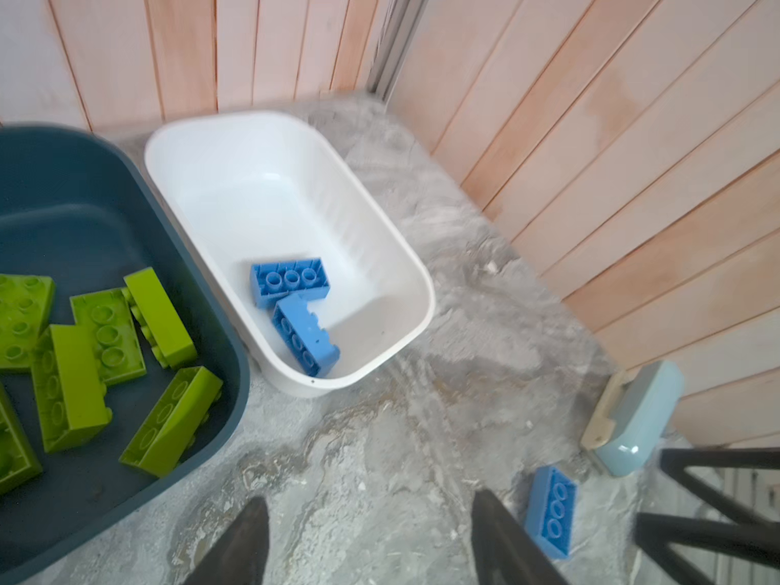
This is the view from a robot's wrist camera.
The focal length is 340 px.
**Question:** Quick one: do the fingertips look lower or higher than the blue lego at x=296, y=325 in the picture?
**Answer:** Lower

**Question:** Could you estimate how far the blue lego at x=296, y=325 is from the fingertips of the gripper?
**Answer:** Approximately 18.9 cm

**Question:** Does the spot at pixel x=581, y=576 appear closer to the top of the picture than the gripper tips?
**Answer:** No

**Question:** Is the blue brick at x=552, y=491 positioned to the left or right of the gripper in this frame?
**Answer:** Right

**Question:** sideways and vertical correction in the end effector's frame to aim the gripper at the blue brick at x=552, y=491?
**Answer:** 16.2 cm right, 18.5 cm down

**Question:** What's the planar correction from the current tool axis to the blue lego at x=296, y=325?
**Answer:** 5.9 cm left, 4.2 cm down

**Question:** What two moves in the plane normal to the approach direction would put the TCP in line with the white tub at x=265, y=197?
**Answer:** 10.9 cm left, 2.7 cm up

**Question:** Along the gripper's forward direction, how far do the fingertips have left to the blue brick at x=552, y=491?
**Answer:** Approximately 14.6 cm

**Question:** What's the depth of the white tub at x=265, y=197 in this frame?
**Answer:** Approximately 35.5 cm

